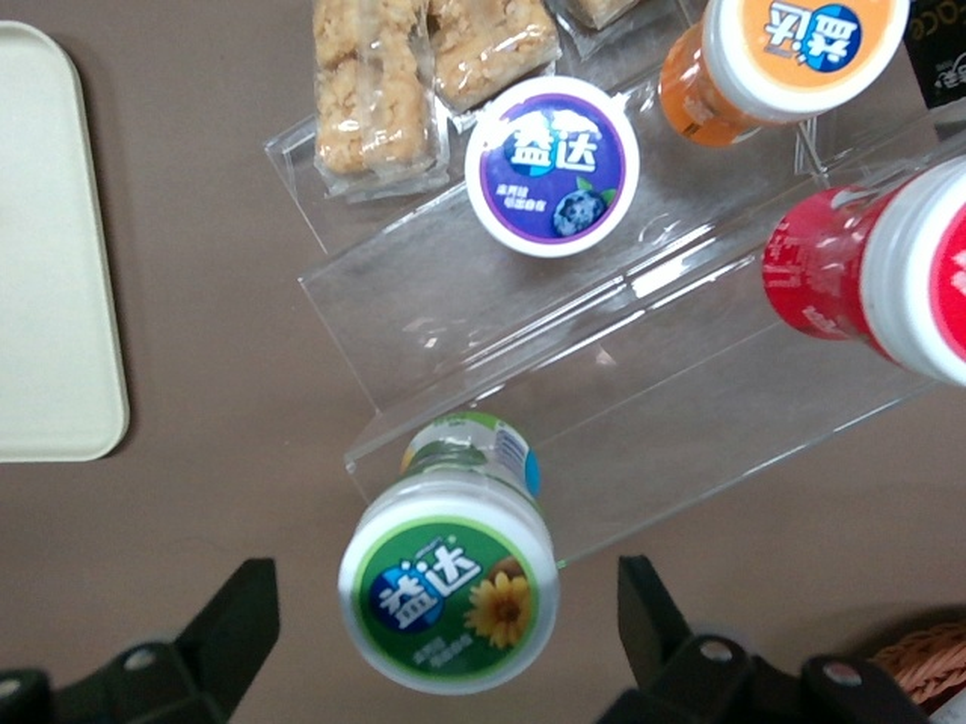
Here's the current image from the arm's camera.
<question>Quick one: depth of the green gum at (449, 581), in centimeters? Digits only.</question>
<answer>13.9</answer>
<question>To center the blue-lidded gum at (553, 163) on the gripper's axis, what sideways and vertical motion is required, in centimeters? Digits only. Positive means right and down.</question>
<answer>(2.9, -11.1)</answer>
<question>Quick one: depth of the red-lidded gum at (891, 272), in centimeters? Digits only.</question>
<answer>12.8</answer>
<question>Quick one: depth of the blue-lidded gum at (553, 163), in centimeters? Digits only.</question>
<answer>17.9</answer>
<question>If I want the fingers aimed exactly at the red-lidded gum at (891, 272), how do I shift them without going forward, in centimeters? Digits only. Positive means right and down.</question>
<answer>(9.9, -7.6)</answer>
